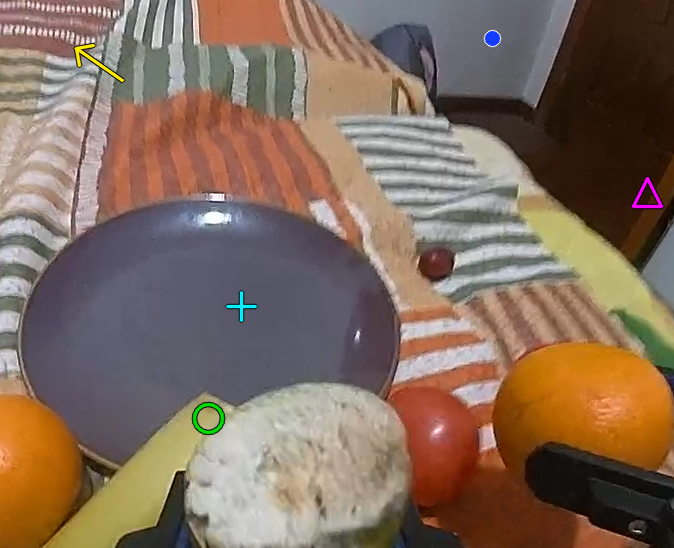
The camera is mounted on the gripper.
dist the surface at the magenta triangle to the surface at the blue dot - 0.85 m.
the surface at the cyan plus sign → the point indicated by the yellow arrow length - 0.42 m.
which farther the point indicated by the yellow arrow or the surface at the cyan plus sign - The point indicated by the yellow arrow.
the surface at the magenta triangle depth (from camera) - 1.81 m.
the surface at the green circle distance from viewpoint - 0.18 m.
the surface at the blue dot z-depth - 1.98 m.
